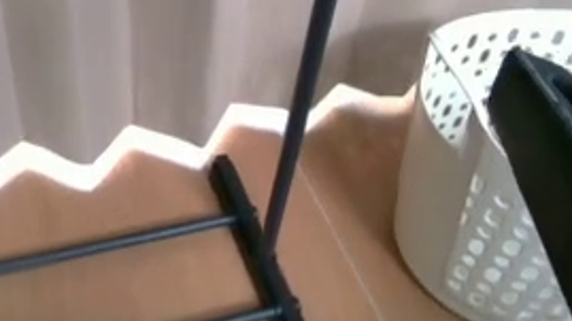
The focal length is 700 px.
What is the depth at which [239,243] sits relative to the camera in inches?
43.55

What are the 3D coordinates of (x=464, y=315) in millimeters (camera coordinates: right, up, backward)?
(251, -222, -1068)

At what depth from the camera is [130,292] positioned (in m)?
1.017

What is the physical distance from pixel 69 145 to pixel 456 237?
602 mm

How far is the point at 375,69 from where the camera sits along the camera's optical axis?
4.314 feet

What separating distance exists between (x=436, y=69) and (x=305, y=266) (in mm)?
364

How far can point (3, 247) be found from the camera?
3.377 feet

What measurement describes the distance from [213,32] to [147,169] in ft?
0.894

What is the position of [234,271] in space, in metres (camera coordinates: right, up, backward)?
(-0.082, -0.167, -1.077)

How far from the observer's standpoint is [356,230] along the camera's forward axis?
1.175 metres

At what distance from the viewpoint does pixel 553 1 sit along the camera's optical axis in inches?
53.24

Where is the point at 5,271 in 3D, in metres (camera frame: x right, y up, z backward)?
(-0.415, -0.164, -0.993)

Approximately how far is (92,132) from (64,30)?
0.753ft

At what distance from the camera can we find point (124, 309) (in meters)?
0.997

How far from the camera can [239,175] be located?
3.974ft

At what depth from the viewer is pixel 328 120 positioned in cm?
134.5

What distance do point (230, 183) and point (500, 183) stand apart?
17.94 inches

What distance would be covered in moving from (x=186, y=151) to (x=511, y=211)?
0.567 meters
